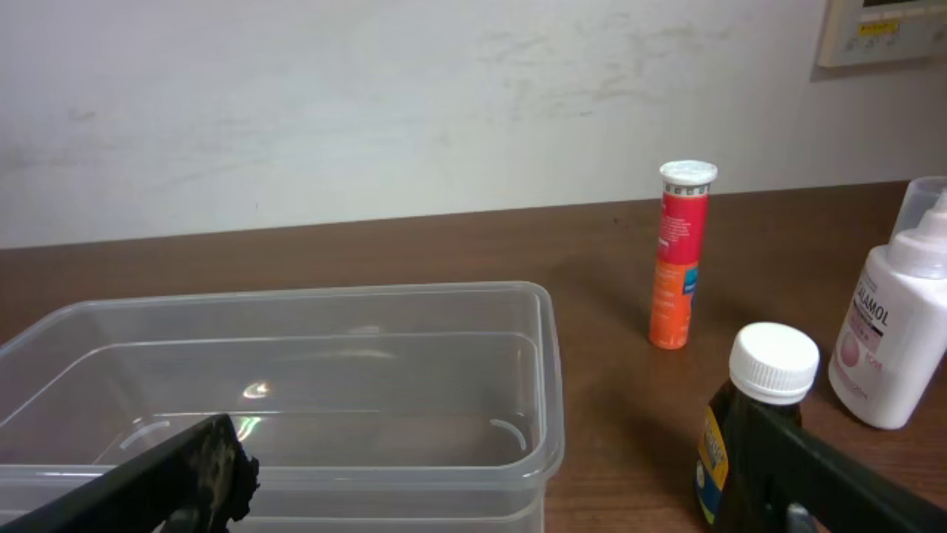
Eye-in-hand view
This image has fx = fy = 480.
**Question:** For someone behind the camera facing the same way, is the white lotion bottle @ (892, 338) on their right-hand side?
Options: no | yes
**Answer:** yes

**Question:** Reading the camera's view from left to right, is the gripper reached after the white lotion bottle @ (892, 338)?
Options: yes | no
**Answer:** no

